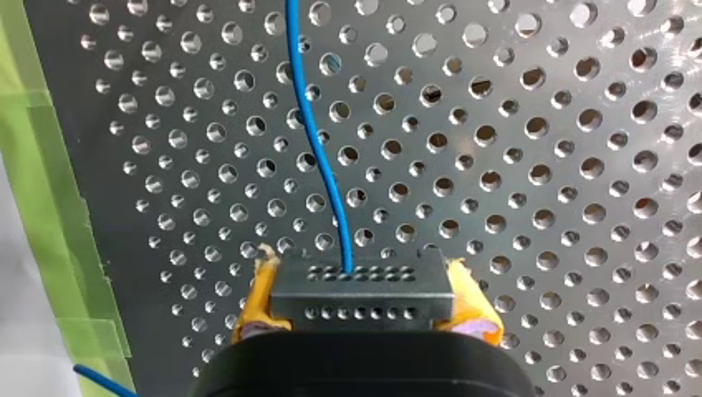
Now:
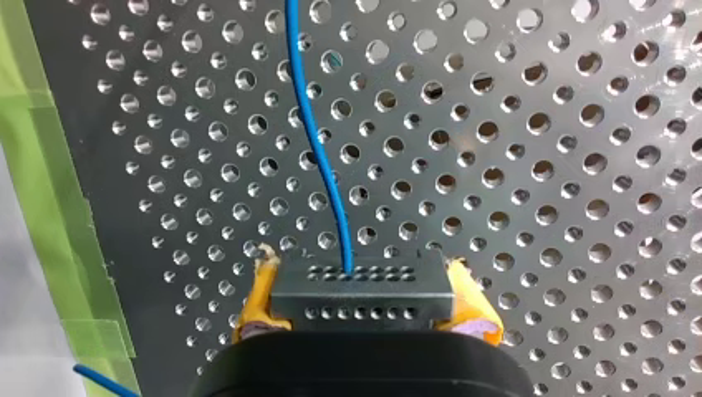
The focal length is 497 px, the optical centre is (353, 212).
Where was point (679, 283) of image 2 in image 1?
[675, 288]
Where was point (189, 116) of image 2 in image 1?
[187, 117]
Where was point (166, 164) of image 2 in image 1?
[163, 164]
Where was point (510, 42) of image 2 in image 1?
[509, 46]
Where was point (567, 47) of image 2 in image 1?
[565, 52]
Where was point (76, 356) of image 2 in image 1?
[72, 355]
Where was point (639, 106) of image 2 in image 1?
[637, 111]
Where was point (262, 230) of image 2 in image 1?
[259, 231]
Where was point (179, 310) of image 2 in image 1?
[175, 310]
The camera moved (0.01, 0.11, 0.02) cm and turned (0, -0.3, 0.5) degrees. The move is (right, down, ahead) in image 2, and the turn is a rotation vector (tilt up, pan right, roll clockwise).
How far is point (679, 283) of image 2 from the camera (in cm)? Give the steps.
Match in image 1: (675, 288)
Lens distortion: small
Corrected for the turn = (675, 288) rotated by (0, 0.3, -0.5) degrees = (679, 285)
Disparity in y = 285 − 283 = 2 px, too small to triangulate
Depth ≈ 21.7 cm
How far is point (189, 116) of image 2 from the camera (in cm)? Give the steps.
Match in image 1: (187, 117)
Lens distortion: small
Corrected for the turn = (187, 117) rotated by (0, 0.3, -0.5) degrees = (189, 119)
Disparity in y = 119 − 116 = 3 px, too small to triangulate
Depth ≈ 23.4 cm
